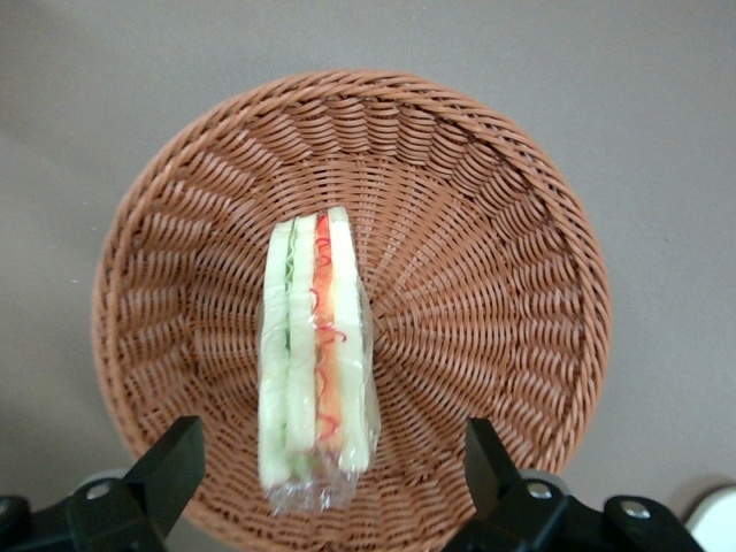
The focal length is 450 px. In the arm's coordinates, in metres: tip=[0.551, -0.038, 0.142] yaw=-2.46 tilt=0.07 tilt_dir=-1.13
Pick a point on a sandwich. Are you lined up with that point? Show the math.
Sandwich: pixel (313, 358)
Going straight down, the gripper lands at: (342, 393)
Error right in the image ≈ -0.013 m
Error up in the image ≈ 0.014 m
Image right, in the arm's axes = (cos(yaw), sin(yaw)) = (cos(-2.46), sin(-2.46)) = (-0.777, -0.630)
Image up, in the arm's axes = (-sin(yaw), cos(yaw)) = (0.630, -0.777)
Move = error right · image right + error up · image up = -0.013 · (-0.777, -0.630) + 0.014 · (0.630, -0.777) = (0.019, -0.003) m
Target = tip + move = (0.551, -0.038) + (0.019, -0.003) = (0.570, -0.041) m
Length of the move = √(0.019² + (-0.003)²) = 0.019 m
Lined up (within 0.02 m)? 0.019 < 0.02, so yes
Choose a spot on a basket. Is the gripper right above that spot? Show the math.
Basket: pixel (483, 275)
Going straight down, the gripper lands at: (342, 393)
Error right in the image ≈ 0.089 m
Error up in the image ≈ 0.043 m
Image right, in the arm's axes = (cos(yaw), sin(yaw)) = (cos(-2.46), sin(-2.46)) = (-0.777, -0.630)
Image up, in the arm's axes = (-sin(yaw), cos(yaw)) = (0.630, -0.777)
Move = error right · image right + error up · image up = 0.089 · (-0.777, -0.630) + 0.043 · (0.630, -0.777) = (-0.042, -0.089) m
Target = tip + move = (0.551, -0.038) + (-0.042, -0.089) = (0.509, -0.127) m
Length of the move = √((-0.042)² + (-0.089)²) = 0.098 m
Lined up (within 0.02 m)? 0.098 ≥ 0.02, so no
